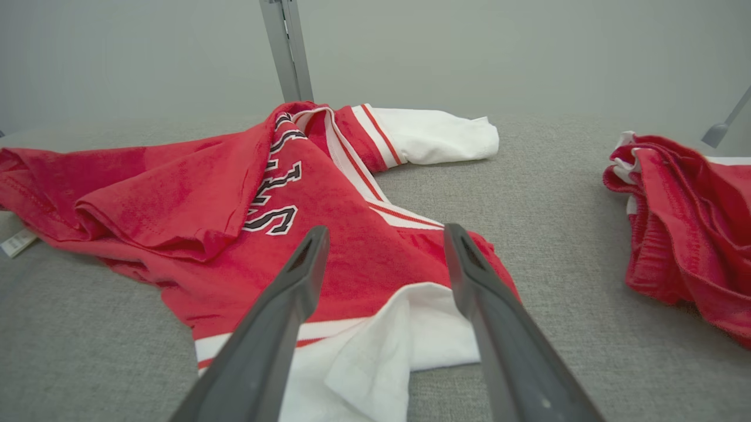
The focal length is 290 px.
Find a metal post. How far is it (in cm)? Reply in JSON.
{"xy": [287, 53], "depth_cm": 62.1}
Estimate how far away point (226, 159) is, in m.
0.22
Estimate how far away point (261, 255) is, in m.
0.19
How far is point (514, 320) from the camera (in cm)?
6.8
